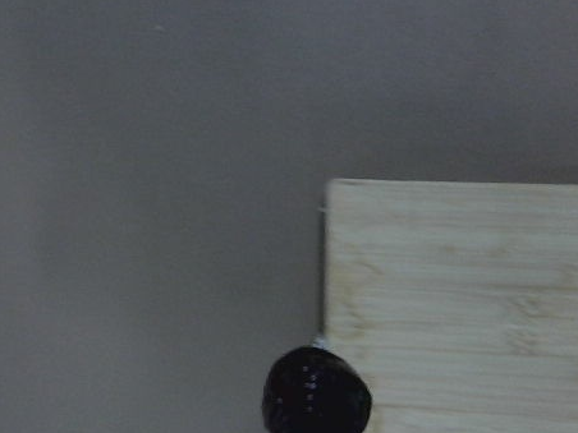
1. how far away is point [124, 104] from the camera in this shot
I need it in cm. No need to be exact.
Depth: 25 centimetres.
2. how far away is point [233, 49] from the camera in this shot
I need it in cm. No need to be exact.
Depth: 24 centimetres.
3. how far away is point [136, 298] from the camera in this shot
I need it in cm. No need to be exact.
Depth: 25 centimetres.
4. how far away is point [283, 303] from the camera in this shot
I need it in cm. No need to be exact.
Depth: 25 centimetres.
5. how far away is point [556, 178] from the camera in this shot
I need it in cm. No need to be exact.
Depth: 24 centimetres.
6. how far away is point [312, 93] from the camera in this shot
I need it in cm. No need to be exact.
Depth: 24 centimetres.
